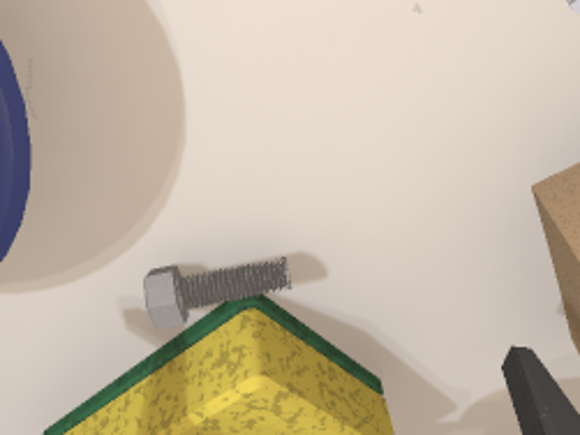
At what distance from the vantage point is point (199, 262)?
14.3 centimetres

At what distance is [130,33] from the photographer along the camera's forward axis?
4.24 inches

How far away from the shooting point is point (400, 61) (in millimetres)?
118

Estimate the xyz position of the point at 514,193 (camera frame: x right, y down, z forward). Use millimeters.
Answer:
(52, -6, 141)

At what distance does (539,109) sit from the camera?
12.8 centimetres

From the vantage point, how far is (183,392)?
0.140 m

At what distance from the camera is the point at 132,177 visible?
0.127 metres

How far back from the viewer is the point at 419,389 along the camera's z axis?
0.186 metres

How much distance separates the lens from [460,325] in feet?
0.554

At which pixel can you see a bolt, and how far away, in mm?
[209, 288], 137 mm
